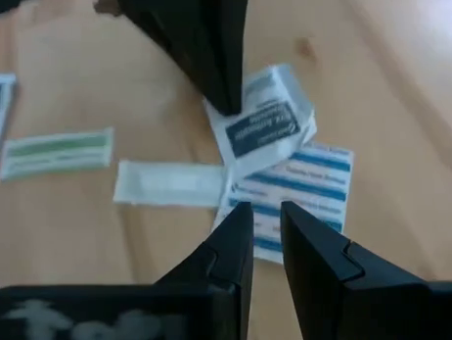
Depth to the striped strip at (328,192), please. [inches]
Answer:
Roughly 6.2 in.
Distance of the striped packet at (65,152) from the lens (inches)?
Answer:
Maybe 6.8 in.
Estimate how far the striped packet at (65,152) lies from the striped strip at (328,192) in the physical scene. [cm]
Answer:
My estimate is 14.2 cm.
